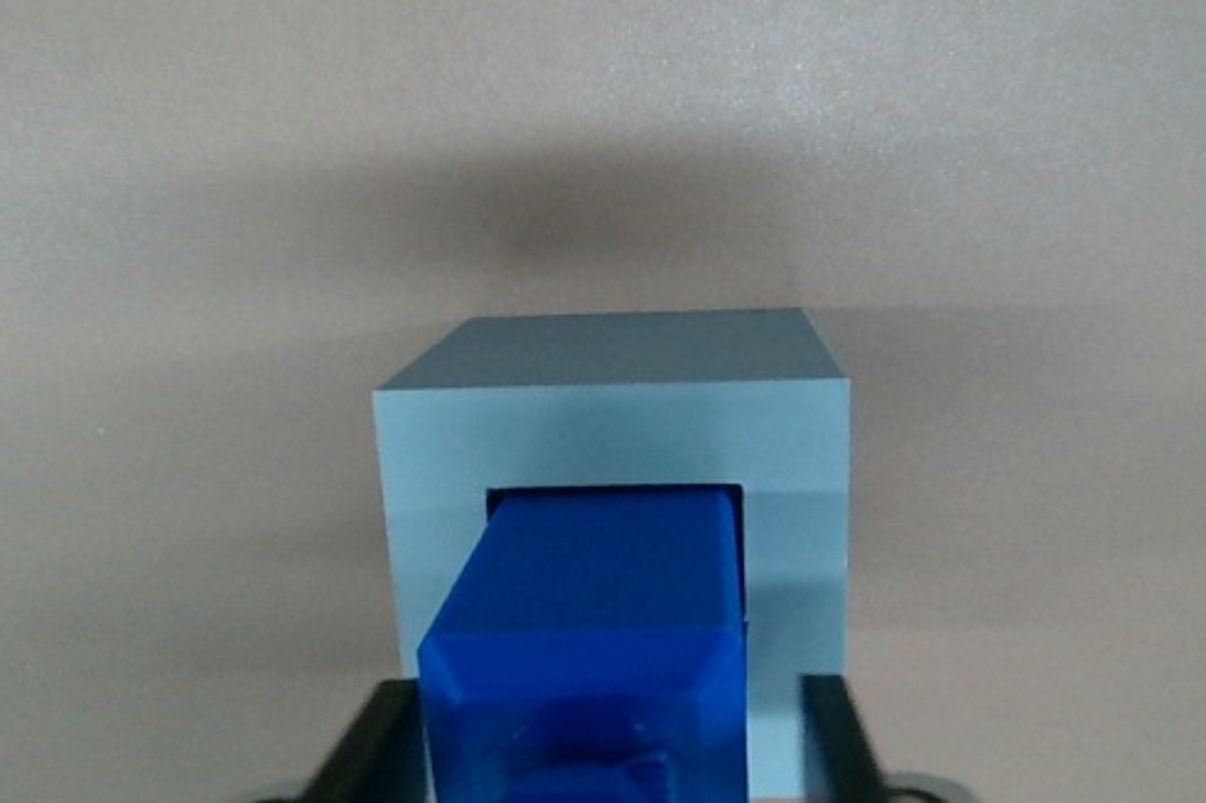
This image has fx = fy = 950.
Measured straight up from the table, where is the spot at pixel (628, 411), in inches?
3.1

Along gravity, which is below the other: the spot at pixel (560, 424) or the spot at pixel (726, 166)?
spot at pixel (726, 166)

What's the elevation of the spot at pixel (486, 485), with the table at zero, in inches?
3.1

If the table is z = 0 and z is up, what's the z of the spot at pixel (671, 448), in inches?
3.1

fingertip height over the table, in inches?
4.4

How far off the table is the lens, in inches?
9.9

